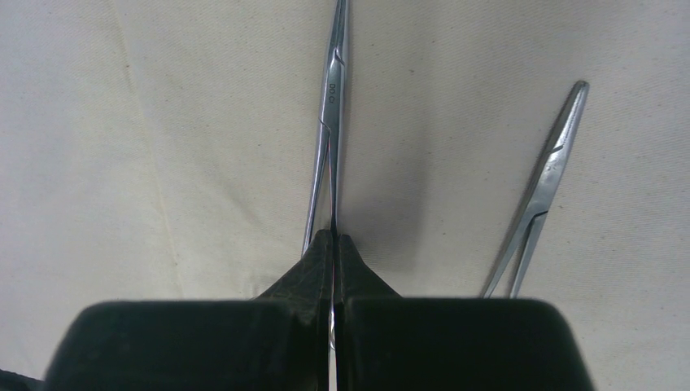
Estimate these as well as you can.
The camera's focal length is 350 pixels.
Relative to the camera, the surface at <266, 172> sits at a depth of 0.141 m.
As the crow flies, the surface at <452, 231> to the surface at <548, 163> is 0.040 m.
As far as I can tell, the surface at <548, 163> is 0.113 m from the camera.
Along the camera's viewing axis, the surface at <400, 164> is 0.126 m out.
Compared with the surface at <277, 111>, the surface at <141, 239> is farther from the lens by 0.052 m.
In this image, the depth of the surface at <452, 231> is roughly 0.133 m.
